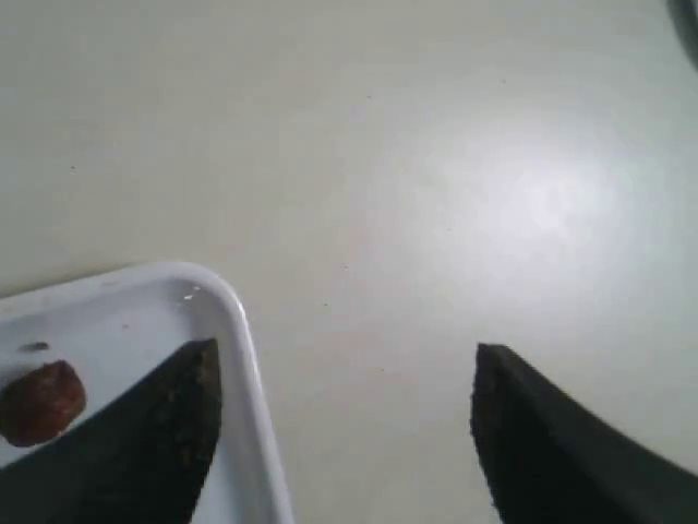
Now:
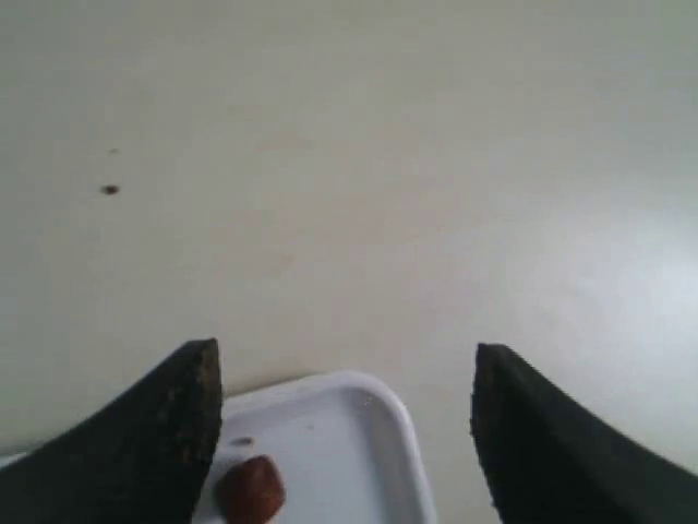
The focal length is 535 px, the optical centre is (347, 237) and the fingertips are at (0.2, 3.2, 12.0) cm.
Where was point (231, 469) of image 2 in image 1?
[15, 381]
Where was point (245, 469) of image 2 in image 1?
[34, 379]
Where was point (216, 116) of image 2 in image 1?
out of view
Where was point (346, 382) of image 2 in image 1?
[166, 275]
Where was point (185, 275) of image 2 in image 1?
out of view
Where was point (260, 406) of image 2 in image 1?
[54, 306]
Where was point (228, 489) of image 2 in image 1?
[9, 403]
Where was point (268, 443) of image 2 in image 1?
[68, 347]
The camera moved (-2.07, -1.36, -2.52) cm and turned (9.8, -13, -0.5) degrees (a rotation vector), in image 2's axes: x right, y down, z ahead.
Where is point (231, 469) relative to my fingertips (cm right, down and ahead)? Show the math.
In image 1: (15, 381)
Lens distortion: small
With the camera's turn undone = (15, 381) rotated by (-9.8, 13, 0.5) degrees = (150, 461)
Parallax in x = 150 - 231 = -81 px
Pixels from centre = 150 - 347 = -197 px
Depth = (focal length * move right - pixels from centre * move ahead) / parallax = (535 * (-2.07) - (-197) * (-2.52)) / (-81) = (-1107.45 - 496.44) / (-81) = -1603.89 / (-81) = 19.8 cm
Right of the camera: about -4.2 cm
Down from the camera: about 8.5 cm
Offset = (right, down, depth) - fingertips = (-4.2, 8.5, 19.8) - (0.2, 3.2, 12.0) = (-4.4, 5.3, 7.8) cm
Between the fingers? no
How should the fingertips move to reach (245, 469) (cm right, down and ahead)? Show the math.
In image 1: (34, 379)
Lens distortion: small
With the camera's turn undone = (34, 379) rotated by (-9.8, 13, 0.5) degrees = (166, 461)
Parallax in x = 166 - 245 = -79 px
Pixels from centre = 166 - 347 = -181 px
Depth = (focal length * move right - pixels from centre * move ahead) / parallax = (535 * (-2.07) - (-181) * (-2.52)) / (-79) = (-1107.45 - 456.12) / (-79) = -1563.57 / (-79) = 19.8 cm
Right of the camera: about -3.7 cm
Down from the camera: about 8.5 cm
Offset = (right, down, depth) - fingertips = (-3.7, 8.5, 19.8) - (0.2, 3.2, 12.0) = (-3.9, 5.3, 7.8) cm
Between the fingers? no
